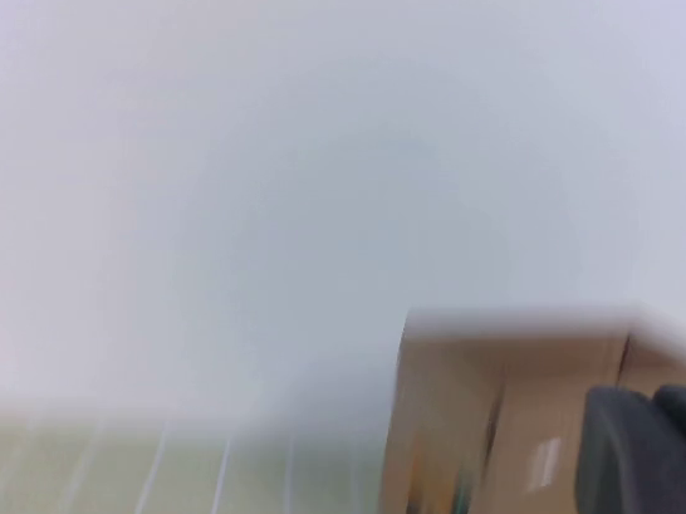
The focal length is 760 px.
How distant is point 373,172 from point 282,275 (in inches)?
3.98

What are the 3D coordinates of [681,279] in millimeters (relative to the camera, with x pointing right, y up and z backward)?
(263, -18, -593)

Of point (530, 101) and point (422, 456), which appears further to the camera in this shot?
point (530, 101)

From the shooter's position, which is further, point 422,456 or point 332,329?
point 332,329

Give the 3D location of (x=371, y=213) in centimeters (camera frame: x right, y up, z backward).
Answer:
(2.1, 3.2, -55.4)

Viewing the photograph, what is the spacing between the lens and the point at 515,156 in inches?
21.72

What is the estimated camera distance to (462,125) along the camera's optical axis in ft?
1.774

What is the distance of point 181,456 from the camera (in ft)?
1.910

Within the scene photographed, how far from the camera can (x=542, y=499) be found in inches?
16.56

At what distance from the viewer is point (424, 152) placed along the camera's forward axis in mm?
544

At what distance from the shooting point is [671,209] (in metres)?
0.576

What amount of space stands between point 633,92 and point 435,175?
15.2 cm

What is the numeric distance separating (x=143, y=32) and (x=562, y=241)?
0.331 m

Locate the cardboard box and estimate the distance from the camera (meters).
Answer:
[509,435], 0.401 meters

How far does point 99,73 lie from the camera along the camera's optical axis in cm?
51.2

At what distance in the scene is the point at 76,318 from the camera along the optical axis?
0.561m

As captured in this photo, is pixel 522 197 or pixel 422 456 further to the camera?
pixel 522 197

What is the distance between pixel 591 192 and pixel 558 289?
0.253ft
